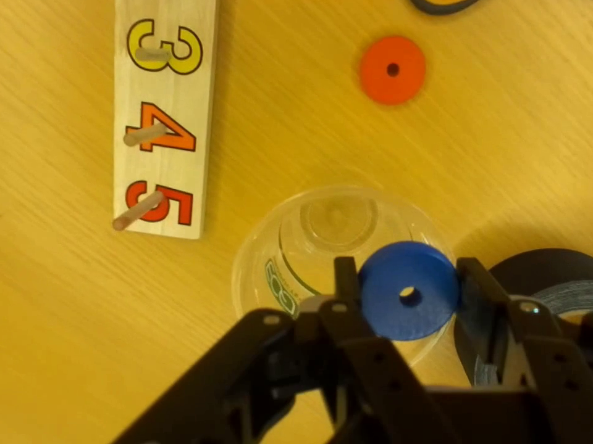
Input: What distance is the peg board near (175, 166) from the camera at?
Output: 0.273 m
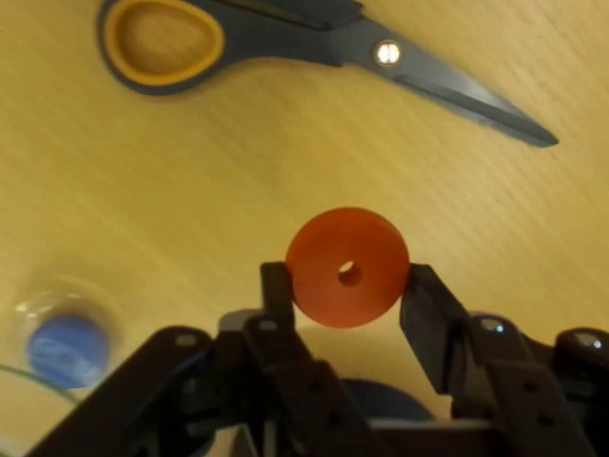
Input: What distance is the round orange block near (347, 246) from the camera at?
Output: 0.162 m
